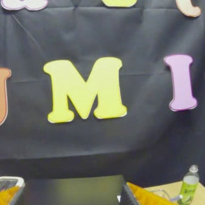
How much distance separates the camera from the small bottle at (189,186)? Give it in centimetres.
57.9 cm.
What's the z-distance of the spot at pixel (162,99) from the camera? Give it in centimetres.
90.6 cm.
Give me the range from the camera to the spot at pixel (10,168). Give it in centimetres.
75.2 cm.
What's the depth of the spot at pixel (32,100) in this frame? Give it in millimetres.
805 mm.
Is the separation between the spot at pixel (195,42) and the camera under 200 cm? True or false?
True.
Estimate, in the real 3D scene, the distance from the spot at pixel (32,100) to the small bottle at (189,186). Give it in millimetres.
744 mm.
